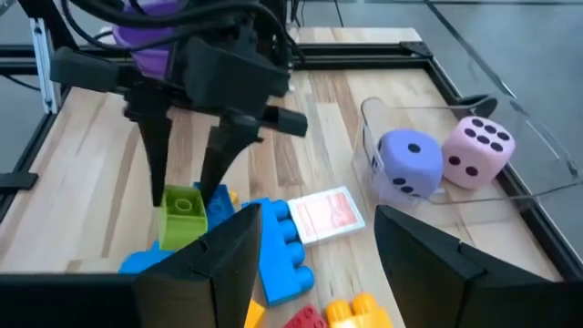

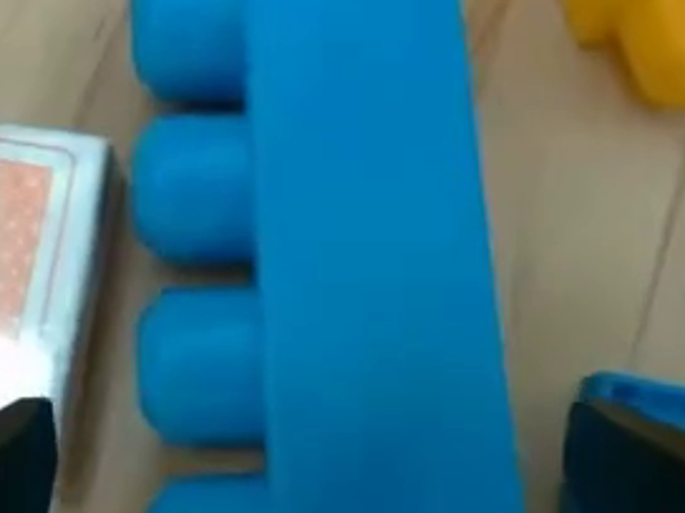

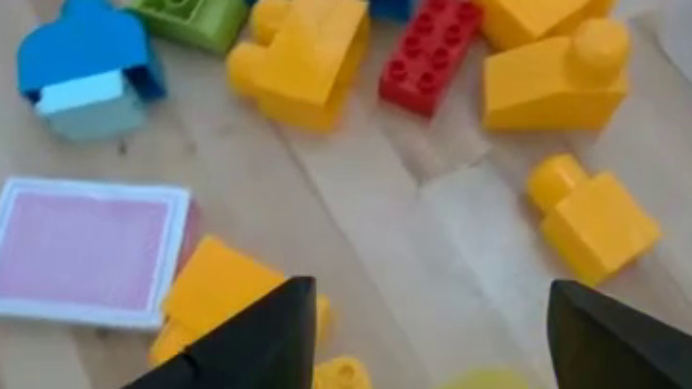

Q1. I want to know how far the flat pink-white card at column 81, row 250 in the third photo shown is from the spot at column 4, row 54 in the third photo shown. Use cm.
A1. Approx. 14.2 centimeters

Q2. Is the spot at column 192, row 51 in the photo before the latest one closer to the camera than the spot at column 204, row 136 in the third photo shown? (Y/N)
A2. Y

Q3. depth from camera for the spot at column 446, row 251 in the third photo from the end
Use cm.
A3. Approx. 6.9 centimeters

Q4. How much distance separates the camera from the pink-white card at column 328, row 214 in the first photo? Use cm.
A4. Approx. 40.1 centimeters

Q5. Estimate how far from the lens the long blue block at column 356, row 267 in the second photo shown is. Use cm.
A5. Approx. 13.3 centimeters

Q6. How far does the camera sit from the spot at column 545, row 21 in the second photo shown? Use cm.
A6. Approx. 18.5 centimeters

